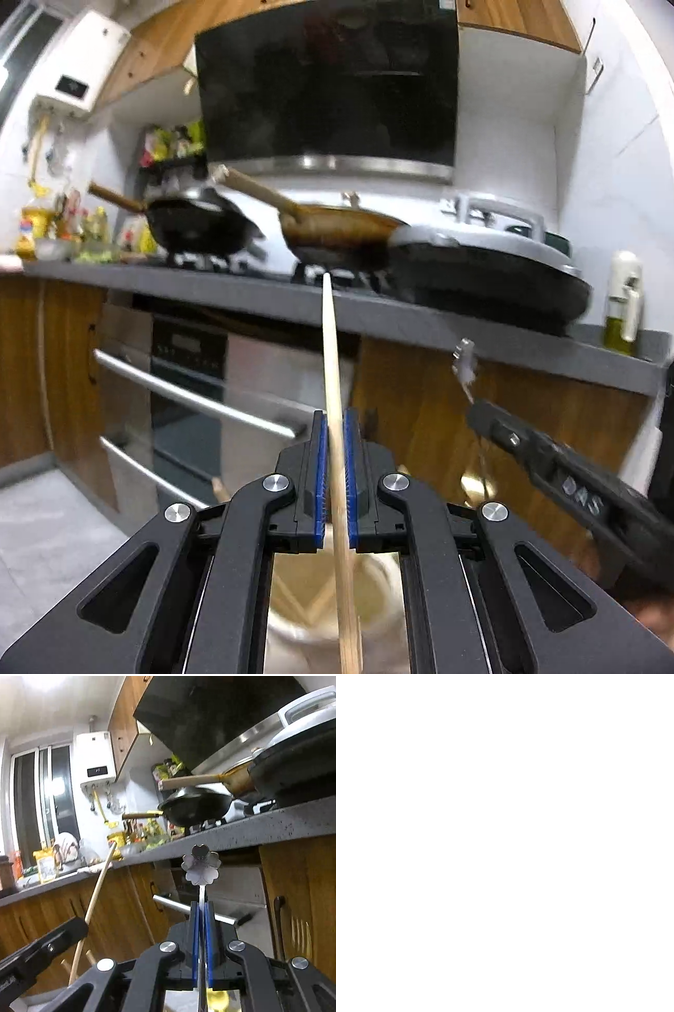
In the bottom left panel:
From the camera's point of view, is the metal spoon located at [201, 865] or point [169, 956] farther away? metal spoon located at [201, 865]
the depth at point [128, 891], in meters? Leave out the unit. 1.282
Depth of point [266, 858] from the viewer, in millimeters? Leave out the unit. 305
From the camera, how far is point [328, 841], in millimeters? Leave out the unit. 196
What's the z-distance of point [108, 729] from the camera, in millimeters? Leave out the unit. 1820
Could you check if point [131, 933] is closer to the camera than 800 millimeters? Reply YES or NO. NO
